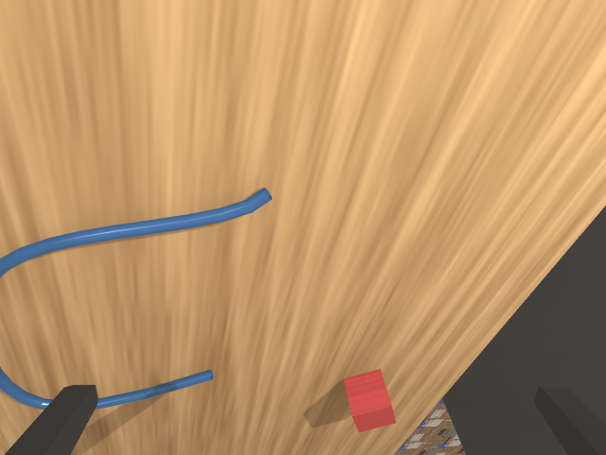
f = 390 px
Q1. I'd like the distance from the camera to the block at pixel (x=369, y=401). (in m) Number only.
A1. 0.271

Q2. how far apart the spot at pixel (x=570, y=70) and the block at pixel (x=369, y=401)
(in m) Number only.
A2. 0.224

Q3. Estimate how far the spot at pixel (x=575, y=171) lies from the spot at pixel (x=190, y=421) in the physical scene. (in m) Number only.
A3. 0.299

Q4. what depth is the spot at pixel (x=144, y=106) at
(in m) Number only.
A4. 0.144

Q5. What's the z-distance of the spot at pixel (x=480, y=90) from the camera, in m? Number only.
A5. 0.158

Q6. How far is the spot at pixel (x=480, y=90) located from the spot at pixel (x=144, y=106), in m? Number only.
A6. 0.131

